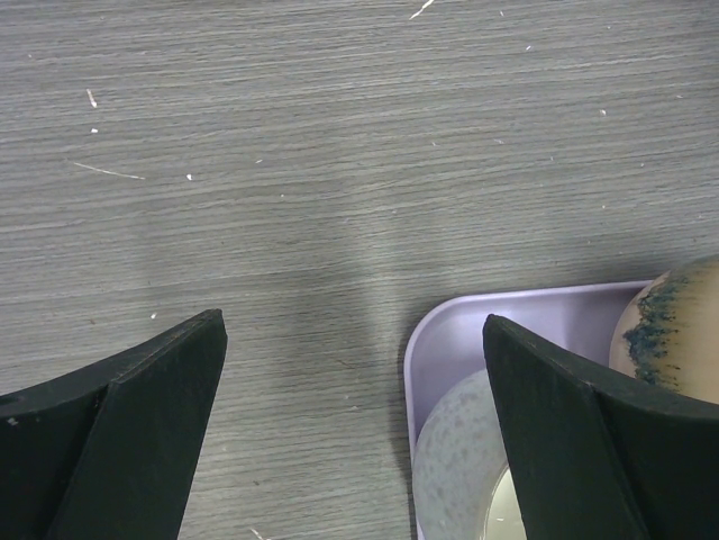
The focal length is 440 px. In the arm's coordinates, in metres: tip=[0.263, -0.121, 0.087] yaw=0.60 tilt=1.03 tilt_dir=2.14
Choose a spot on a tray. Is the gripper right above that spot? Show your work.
Tray: at (578, 317)
Where the gripper would land: (346, 326)
Gap right in the image ≈ 0.118 m
Gap up in the image ≈ 0.006 m
Image right, in the arm's axes = (cos(yaw), sin(yaw)) = (cos(0.60), sin(0.60)) = (0.825, 0.565)
Image up, in the arm's axes = (-sin(yaw), cos(yaw)) = (-0.565, 0.825)
Move = gap right × image right + gap up × image up = 0.118 × (0.825, 0.565) + 0.006 × (-0.565, 0.825) = (0.094, 0.072) m
New position = tip + move = (0.263, -0.121) + (0.094, 0.072) = (0.357, -0.049) m
Length of the move = √(0.094² + 0.072²) = 0.118 m
Lined up (within 0.02 m)? 0.118 ≥ 0.02, so no
